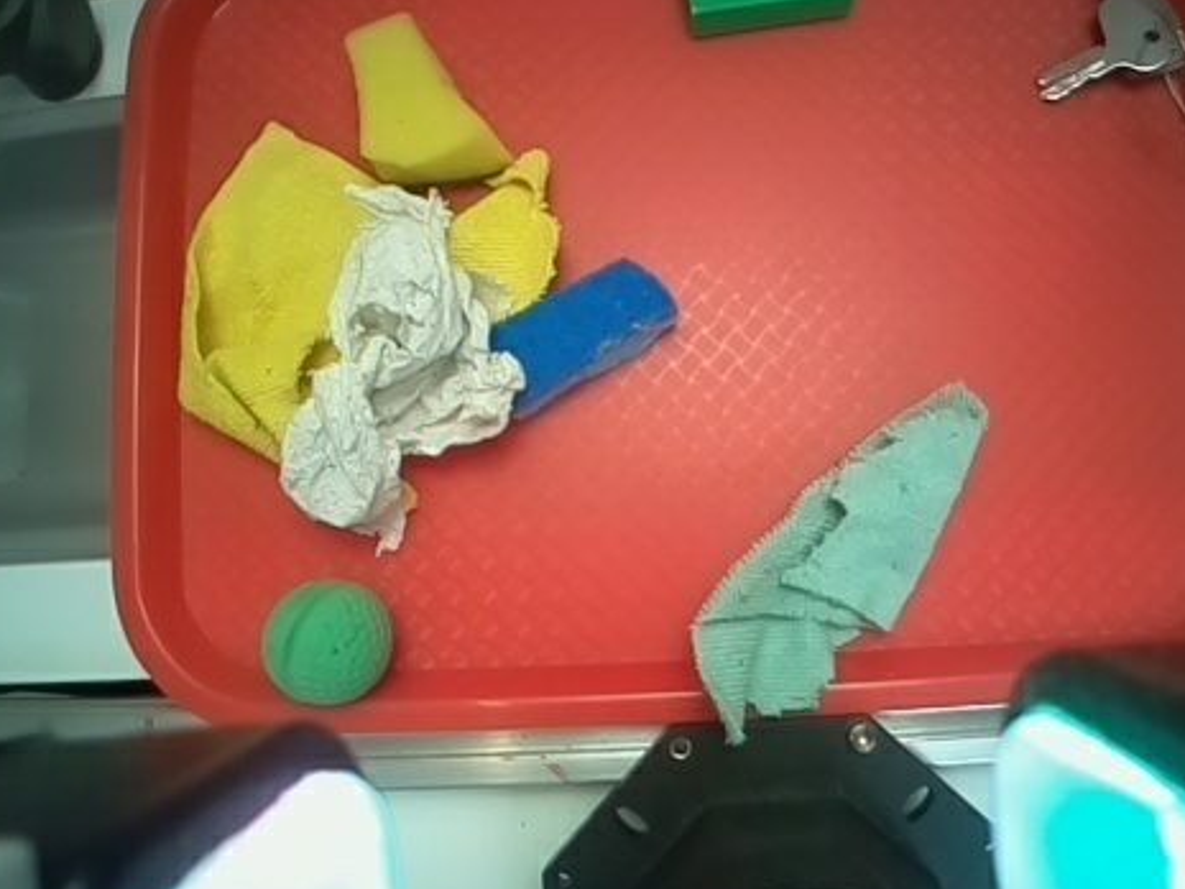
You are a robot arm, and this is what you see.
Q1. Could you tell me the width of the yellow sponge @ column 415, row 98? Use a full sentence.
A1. The span of the yellow sponge @ column 415, row 98 from edge to edge is 0.041 metres.

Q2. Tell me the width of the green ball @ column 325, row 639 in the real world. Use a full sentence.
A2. The breadth of the green ball @ column 325, row 639 is about 0.041 metres.

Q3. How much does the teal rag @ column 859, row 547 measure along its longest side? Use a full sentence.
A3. Based on the photo, the length of the teal rag @ column 859, row 547 is estimated at 0.141 metres.

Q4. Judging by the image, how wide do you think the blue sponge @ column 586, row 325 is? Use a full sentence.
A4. The real-world width of the blue sponge @ column 586, row 325 is close to 0.032 metres.

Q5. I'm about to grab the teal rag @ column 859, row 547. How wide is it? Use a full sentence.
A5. The breadth of the teal rag @ column 859, row 547 is about 0.052 metres.

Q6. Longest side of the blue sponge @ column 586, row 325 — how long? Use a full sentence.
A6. Taking its longest dimension, the blue sponge @ column 586, row 325 measures about 0.057 metres.

